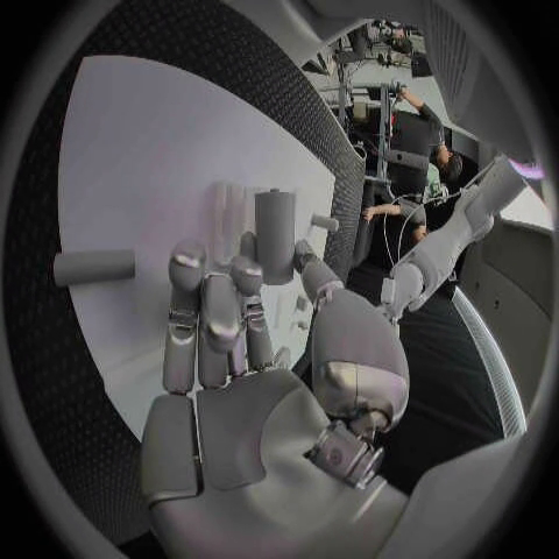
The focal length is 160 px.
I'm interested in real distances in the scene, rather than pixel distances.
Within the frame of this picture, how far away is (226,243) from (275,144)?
103 millimetres

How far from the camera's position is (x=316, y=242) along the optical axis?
0.289 m

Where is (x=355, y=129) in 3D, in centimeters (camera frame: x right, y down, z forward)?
(70.1, -103.9, 102.6)

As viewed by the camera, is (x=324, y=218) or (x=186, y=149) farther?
(x=324, y=218)

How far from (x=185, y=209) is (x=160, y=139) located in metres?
0.044

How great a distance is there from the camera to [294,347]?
0.347 meters

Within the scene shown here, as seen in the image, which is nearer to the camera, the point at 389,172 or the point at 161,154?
the point at 161,154

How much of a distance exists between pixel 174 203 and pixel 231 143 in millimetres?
63

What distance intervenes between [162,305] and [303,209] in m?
0.200

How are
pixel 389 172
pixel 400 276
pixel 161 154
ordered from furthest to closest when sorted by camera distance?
pixel 389 172 > pixel 400 276 > pixel 161 154

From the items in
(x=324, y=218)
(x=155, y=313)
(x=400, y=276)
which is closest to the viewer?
(x=155, y=313)

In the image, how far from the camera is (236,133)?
0.111 meters

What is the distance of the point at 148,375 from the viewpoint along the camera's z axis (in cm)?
9.8

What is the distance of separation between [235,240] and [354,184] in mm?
481

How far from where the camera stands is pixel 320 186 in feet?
0.826

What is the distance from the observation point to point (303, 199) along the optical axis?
215mm

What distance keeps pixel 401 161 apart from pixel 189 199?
1.333 m

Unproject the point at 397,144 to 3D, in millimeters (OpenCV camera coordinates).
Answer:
(913, -798, 791)

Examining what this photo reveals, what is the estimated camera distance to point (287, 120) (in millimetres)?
152

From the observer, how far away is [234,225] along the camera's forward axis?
0.449ft

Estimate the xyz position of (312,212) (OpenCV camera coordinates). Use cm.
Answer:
(6.2, -8.7, 24.7)

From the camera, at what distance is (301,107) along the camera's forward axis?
16.4 centimetres

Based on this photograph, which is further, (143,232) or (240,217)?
(240,217)
